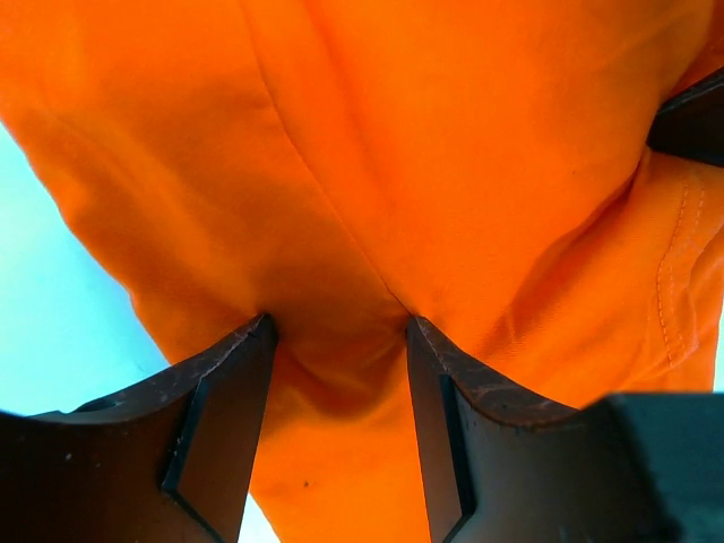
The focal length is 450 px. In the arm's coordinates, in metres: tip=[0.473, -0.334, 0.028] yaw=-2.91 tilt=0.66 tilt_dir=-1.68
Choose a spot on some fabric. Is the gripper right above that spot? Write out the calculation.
Fabric: at (343, 169)
Spot straight below the gripper: (337, 325)
Error right in the picture: about 0.001 m
Error up in the picture: about 0.052 m
Picture right, in the arm's axes = (cos(yaw), sin(yaw)) = (cos(-2.91), sin(-2.91)) = (-0.973, -0.230)
Picture up, in the arm's axes = (-sin(yaw), cos(yaw)) = (0.230, -0.973)
Move = error right * picture right + error up * picture up = 0.001 * (-0.973, -0.230) + 0.052 * (0.230, -0.973) = (0.011, -0.051) m
Goal = tip + move = (0.473, -0.334) + (0.011, -0.051) = (0.484, -0.385) m
Length of the move = sqrt(0.011^2 + (-0.051)^2) = 0.052 m
Lined up (within 0.02 m)? 0.052 >= 0.02, so no
